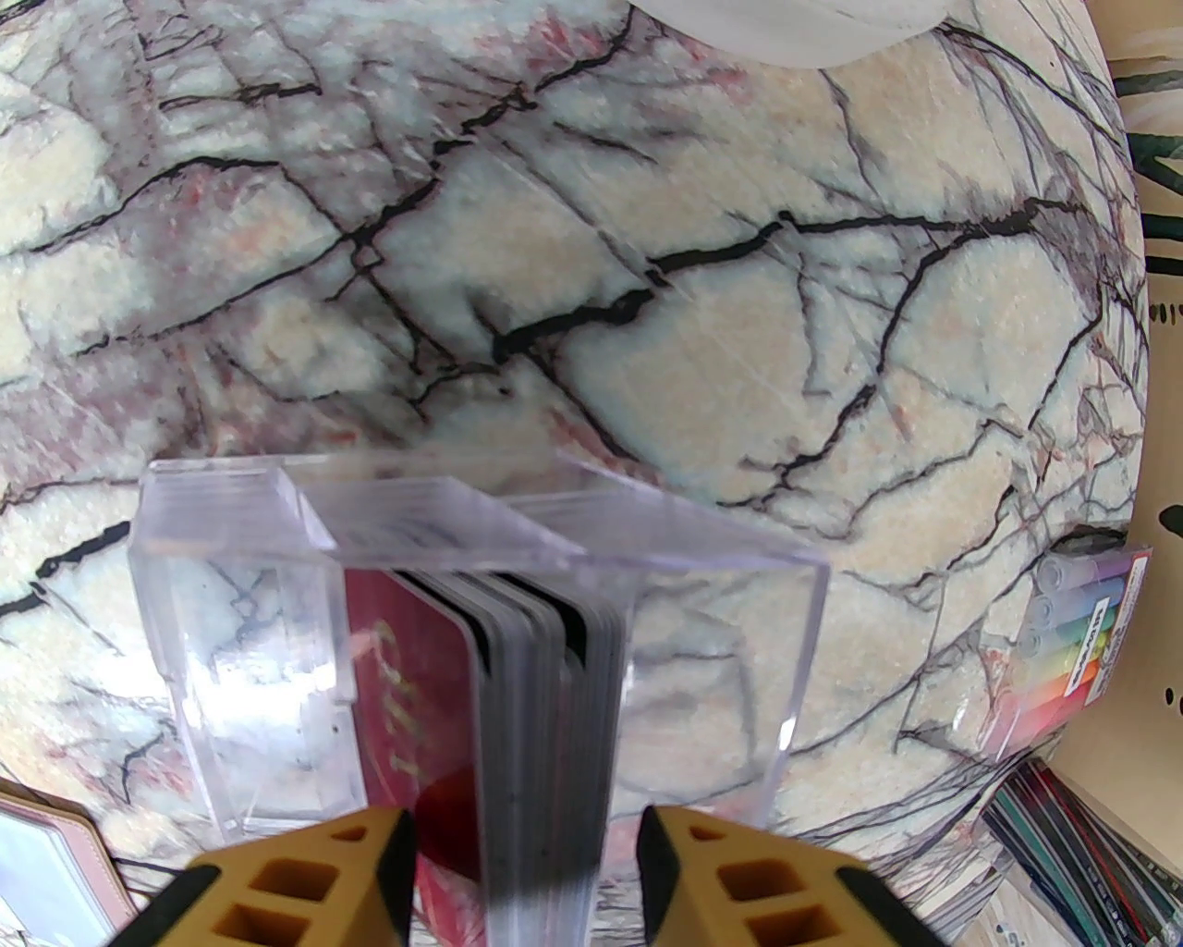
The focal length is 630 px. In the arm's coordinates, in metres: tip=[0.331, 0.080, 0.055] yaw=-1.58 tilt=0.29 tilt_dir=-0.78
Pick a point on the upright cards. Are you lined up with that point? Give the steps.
Upright cards: at (545, 664)
Where the gripper would land: (547, 786)
Offset right in the picture: about -0.003 m
Offset up in the picture: about 0.030 m
Picture right, in the arm's axes = (cos(yaw), sin(yaw)) = (cos(-1.58), sin(-1.58)) = (-0.009, -1.000)
Picture up, in the arm's axes = (-sin(yaw), cos(yaw)) = (1.000, -0.009)
Move = offset right * picture right + offset up * picture up = -0.003 * (-0.009, -1.000) + 0.030 * (1.000, -0.009) = (0.030, 0.003) m
Target = tip + move = (0.331, 0.080) + (0.030, 0.003) = (0.361, 0.083) m
Distance to move = sqrt(0.030^2 + 0.003^2) = 0.030 m
Lined up (within 0.02 m)? 0.030 >= 0.02, so no
